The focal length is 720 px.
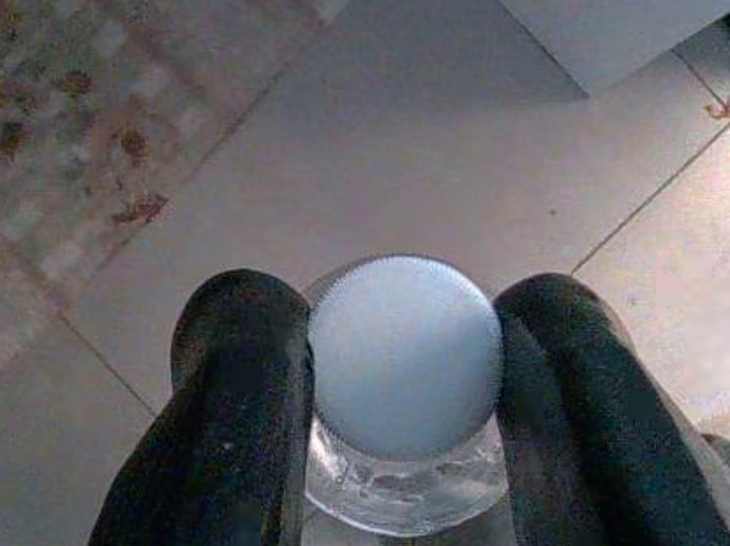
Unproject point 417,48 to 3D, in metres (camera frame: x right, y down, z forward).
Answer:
(0.047, -0.205, 0.649)

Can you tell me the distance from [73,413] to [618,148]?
1.842ft

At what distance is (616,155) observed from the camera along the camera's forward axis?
2.141ft

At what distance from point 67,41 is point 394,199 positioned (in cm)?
33.2

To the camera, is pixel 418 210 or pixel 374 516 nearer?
pixel 374 516

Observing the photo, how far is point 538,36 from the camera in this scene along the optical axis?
0.64 meters

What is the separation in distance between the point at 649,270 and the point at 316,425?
0.62 meters

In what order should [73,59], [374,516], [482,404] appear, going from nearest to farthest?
[482,404] < [374,516] < [73,59]

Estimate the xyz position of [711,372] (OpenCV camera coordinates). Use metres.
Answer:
(0.320, 0.092, 0.662)

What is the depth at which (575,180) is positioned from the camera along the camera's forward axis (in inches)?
25.68

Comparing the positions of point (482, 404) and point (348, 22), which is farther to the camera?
point (348, 22)

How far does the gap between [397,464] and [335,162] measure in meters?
0.57

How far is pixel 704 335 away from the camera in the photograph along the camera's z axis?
661 millimetres

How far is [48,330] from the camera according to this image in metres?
0.66

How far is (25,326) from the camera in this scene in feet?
2.15

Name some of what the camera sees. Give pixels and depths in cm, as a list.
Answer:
- white cap (408, 386): 9.4 cm

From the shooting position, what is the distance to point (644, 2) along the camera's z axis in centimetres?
47.8

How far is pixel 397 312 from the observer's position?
0.321ft
